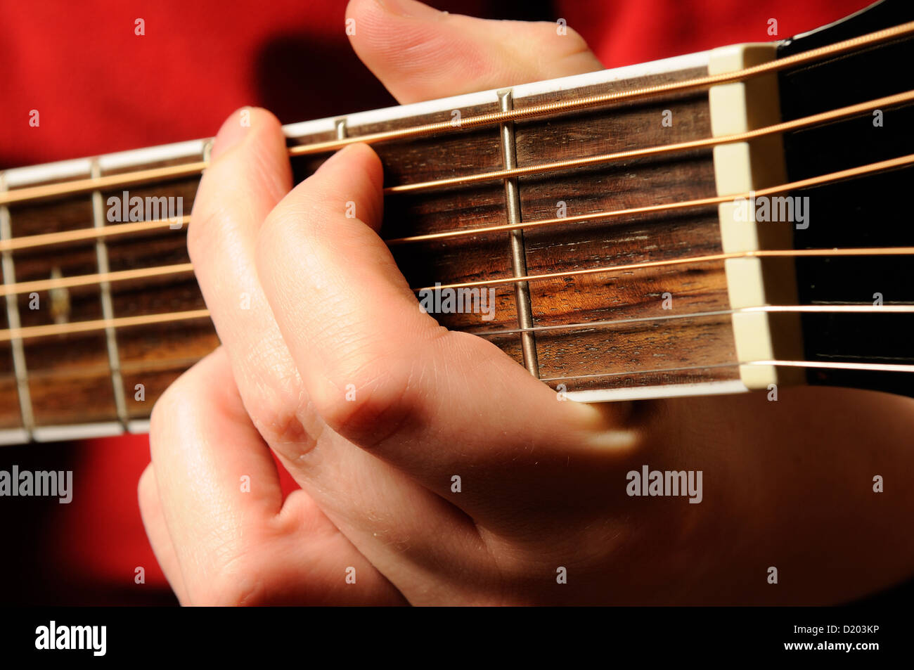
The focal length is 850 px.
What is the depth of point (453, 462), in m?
0.118
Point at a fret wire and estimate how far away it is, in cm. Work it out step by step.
Position in the image: (517, 240)
Edges: (501, 91), (531, 374)
Apparent size = √((531 − 501)² + (374 − 91)²) = 285 px
Real size ≈ 4.3 cm
Distance from the camera = focal length × real size ÷ apparent size = 850 × 4.3 ÷ 285 = 12.8 cm
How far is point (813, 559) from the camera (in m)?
0.166
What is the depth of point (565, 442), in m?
0.121
